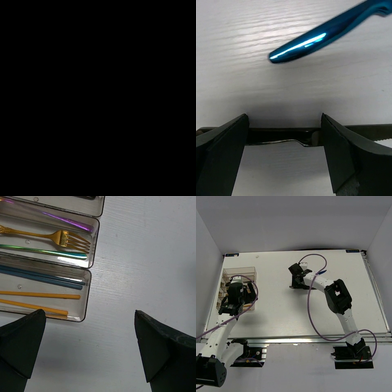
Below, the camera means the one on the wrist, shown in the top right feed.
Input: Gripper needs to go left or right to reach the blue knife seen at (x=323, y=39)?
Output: right
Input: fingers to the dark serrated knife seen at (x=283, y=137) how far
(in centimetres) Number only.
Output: 1.9
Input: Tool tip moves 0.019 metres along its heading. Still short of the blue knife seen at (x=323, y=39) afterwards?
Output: Yes
